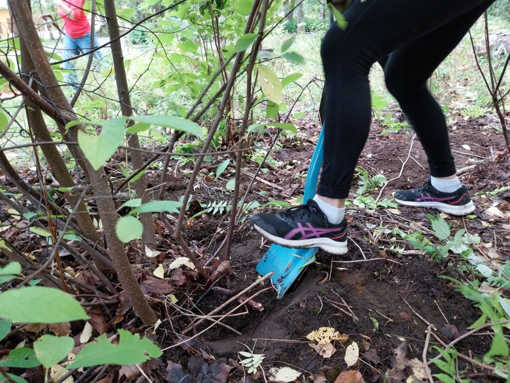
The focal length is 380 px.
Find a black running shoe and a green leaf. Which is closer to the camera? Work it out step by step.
Black running shoe: at (302, 229), depth ≈ 104.7 cm
Green leaf: at (116, 352), depth ≈ 50.3 cm
Comparison: 50.3 < 104.7
Closer to the camera: green leaf
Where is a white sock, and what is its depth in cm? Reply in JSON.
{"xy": [330, 211], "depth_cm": 105.7}
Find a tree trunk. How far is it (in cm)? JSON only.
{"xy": [54, 153], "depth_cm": 90.6}
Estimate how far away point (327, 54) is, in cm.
95.9
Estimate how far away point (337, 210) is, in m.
1.053
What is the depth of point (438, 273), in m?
1.004
